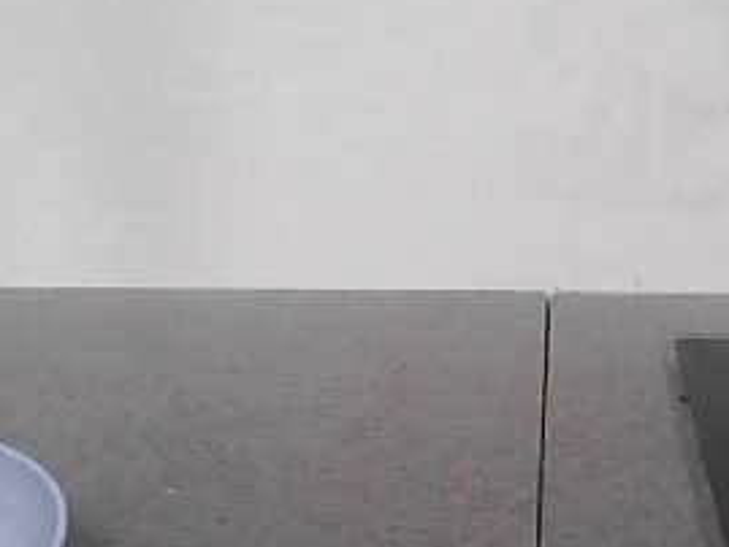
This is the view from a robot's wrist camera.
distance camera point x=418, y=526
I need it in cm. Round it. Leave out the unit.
43
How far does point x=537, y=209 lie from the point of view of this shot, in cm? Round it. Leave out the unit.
70
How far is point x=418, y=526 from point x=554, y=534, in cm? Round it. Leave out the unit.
4
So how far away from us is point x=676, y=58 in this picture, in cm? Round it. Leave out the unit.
67
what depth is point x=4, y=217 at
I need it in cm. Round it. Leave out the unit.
74
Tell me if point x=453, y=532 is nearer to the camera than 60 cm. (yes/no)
Yes.
